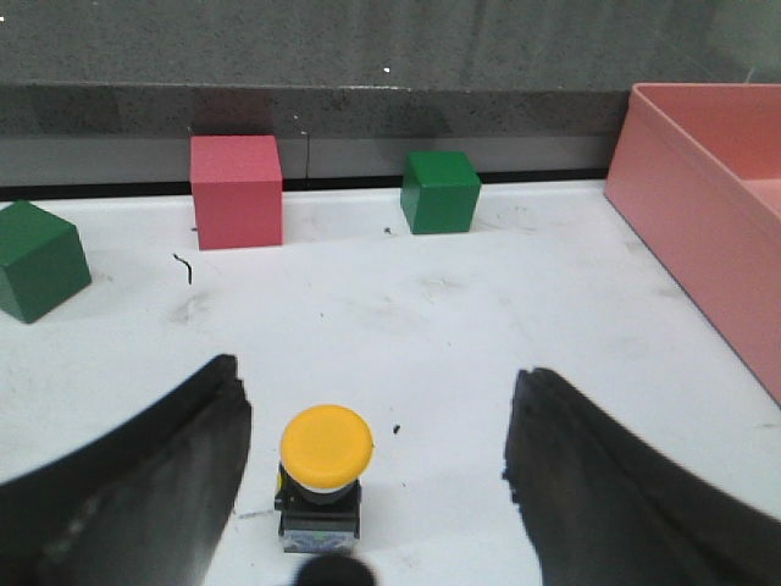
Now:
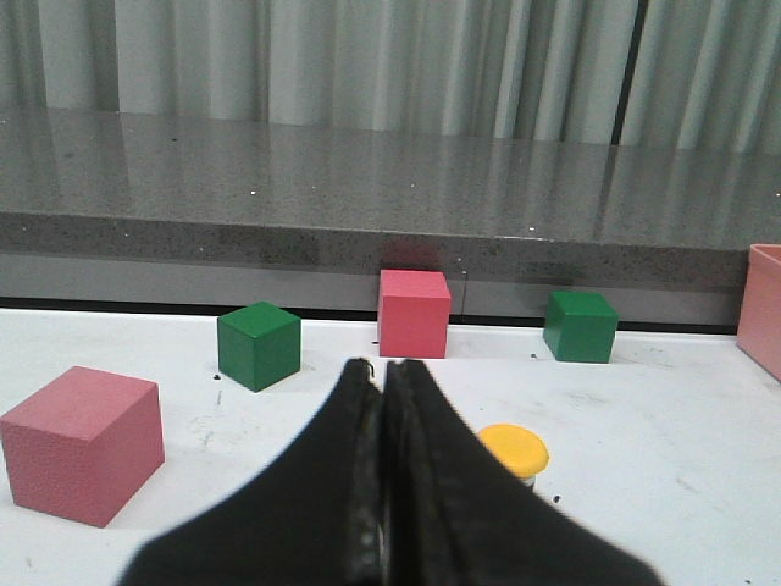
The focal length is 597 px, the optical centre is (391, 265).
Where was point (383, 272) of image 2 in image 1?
[195, 141]
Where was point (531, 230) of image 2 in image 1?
[386, 72]
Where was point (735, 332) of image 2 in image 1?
[606, 178]
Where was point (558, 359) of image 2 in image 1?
[414, 232]
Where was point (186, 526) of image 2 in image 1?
on the gripper
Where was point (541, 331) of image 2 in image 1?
[398, 193]
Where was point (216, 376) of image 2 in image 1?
out of view
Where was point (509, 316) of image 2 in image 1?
[362, 178]
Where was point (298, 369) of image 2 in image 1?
[89, 281]
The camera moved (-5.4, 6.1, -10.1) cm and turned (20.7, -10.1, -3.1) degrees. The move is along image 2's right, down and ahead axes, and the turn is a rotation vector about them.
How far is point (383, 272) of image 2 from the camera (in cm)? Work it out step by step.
Same point in image 1: (195, 141)
Lens distortion: small
With the camera's turn undone = (195, 141) rotated by (-20.7, 10.1, 3.1) degrees = (310, 353)
Parallax in y = 353 - 272 = 81 px
Pixels from centre = 353 - 265 = 88 px
Depth = (focal length * move down - pixels from centre * move ahead) / parallax = (597 * 6.1 - 88 * (-10.1)) / 81 = (3641.7 - (-888.8)) / 81 = 4530.5 / 81 = 55.9 cm
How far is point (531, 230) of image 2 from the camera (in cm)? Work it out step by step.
Same point in image 1: (386, 72)
Lens distortion: small
With the camera's turn undone = (386, 72) rotated by (-20.7, 10.1, 3.1) degrees = (495, 296)
Parallax in y = 296 - 230 = 66 px
Pixels from centre = 296 - 265 = 31 px
Depth = (focal length * move down - pixels from centre * move ahead) / parallax = (597 * 6.1 - 31 * (-10.1)) / 66 = (3641.7 - (-313.1)) / 66 = 3954.8 / 66 = 59.9 cm
